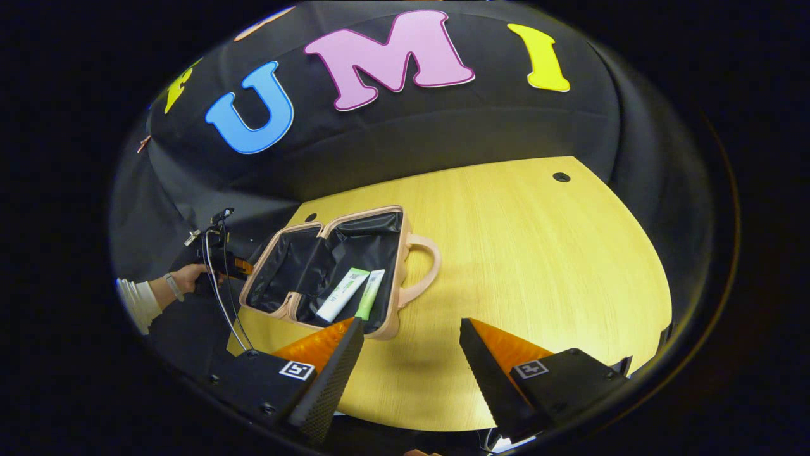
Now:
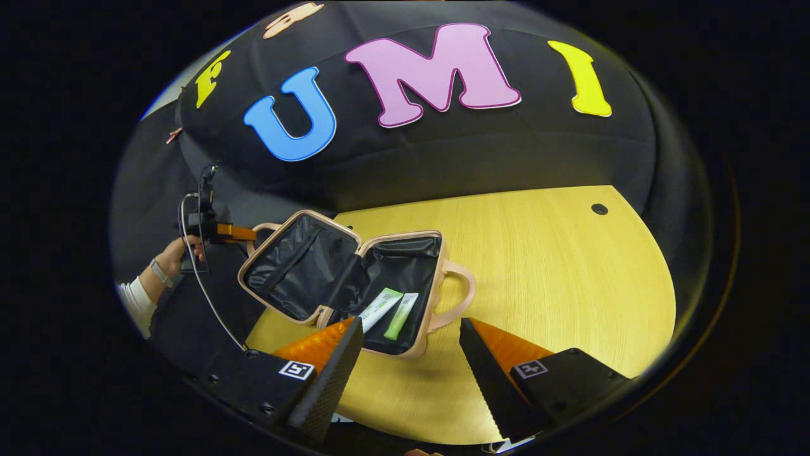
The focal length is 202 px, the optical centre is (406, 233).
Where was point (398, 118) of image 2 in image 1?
[353, 101]
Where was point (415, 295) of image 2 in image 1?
[381, 272]
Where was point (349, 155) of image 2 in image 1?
[307, 142]
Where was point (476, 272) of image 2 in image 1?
[441, 245]
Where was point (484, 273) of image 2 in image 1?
[449, 246]
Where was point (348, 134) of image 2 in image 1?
[306, 121]
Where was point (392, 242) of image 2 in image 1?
[354, 221]
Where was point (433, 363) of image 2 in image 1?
[410, 340]
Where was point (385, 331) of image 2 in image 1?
[356, 311]
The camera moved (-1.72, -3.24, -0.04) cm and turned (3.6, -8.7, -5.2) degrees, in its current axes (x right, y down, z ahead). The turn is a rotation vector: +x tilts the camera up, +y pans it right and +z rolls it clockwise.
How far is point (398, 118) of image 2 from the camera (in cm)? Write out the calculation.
In image 1: (353, 101)
Lens distortion: too large to triangulate
Estimated depth: about 42.4 cm
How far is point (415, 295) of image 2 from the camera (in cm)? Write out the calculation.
In image 1: (381, 272)
Lens distortion: too large to triangulate
Estimated depth: about 39.8 cm
